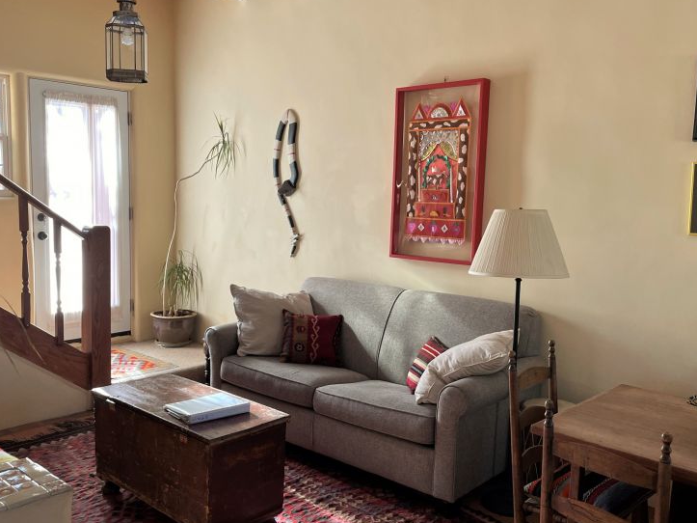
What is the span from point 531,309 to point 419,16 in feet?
6.16

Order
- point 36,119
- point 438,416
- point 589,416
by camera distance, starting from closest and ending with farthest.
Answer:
point 589,416
point 438,416
point 36,119

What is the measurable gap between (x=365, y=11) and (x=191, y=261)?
2.72m

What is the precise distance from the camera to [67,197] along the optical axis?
5381 millimetres

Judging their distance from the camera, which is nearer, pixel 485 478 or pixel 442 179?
pixel 485 478

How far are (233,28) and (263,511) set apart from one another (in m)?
3.91

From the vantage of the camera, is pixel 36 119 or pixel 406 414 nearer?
pixel 406 414

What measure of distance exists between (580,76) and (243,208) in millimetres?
2843

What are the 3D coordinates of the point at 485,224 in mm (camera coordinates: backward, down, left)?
(-3812, -211, -779)

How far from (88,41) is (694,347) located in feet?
16.0

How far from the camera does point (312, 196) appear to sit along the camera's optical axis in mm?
4769

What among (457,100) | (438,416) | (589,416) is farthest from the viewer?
(457,100)

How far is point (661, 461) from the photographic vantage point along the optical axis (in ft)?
5.05

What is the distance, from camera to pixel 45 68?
5148mm

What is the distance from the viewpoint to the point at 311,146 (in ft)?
15.6

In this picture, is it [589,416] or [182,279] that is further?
[182,279]

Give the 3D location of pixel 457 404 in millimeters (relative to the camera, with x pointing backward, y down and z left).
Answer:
(-2913, 626, -476)

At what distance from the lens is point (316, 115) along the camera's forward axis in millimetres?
4695

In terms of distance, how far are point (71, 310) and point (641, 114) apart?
14.5 ft

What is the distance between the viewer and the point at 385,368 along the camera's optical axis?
3.88 m

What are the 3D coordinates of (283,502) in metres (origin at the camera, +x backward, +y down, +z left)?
(-3.01, 1.09, 0.29)

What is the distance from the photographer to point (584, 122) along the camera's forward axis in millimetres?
3397

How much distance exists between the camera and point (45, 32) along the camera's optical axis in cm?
513
